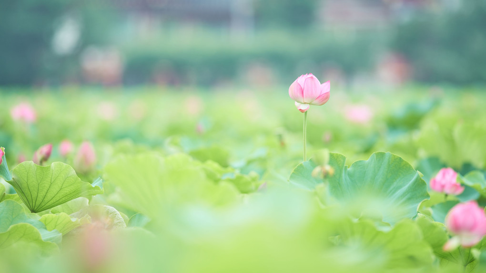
Where along the depth axis is the green flower stem, counting from the camera?
Answer: Approximately 223 cm.
does the pale green leaf @ (370, 186) exceed 300 cm in distance from the camera
Answer: No.
What depth does the camera see the pink lotus flower @ (309, 92) at?
Answer: Approximately 230 cm.
Quick one: depth of pixel (169, 180)?
Answer: Approximately 182 cm.
